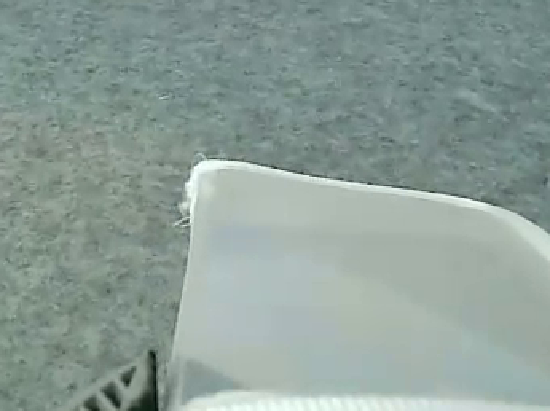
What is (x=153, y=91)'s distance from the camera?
394 millimetres

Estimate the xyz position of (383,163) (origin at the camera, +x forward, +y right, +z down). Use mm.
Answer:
(352, 52, -20)

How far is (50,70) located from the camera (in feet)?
1.345

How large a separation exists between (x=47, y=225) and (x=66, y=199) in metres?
0.018

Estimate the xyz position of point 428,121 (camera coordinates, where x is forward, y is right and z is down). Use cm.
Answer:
(37.5, 7.8, -4.2)

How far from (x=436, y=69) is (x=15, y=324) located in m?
0.260

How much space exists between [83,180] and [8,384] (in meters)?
0.115

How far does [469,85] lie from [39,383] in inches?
10.57

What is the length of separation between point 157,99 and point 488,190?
0.578ft

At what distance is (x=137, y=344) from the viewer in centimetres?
27.3

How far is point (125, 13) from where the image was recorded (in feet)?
1.475

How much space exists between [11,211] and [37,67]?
0.384ft

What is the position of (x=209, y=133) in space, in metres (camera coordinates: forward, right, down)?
(0.369, -0.033, -0.037)

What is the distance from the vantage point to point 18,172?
13.70 inches

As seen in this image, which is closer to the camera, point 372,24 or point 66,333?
point 66,333

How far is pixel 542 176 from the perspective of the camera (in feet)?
1.135

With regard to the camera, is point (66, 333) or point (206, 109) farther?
point (206, 109)

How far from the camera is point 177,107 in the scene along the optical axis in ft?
1.259

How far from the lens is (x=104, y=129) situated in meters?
0.370

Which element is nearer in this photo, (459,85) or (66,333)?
(66,333)

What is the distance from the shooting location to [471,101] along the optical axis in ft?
1.270
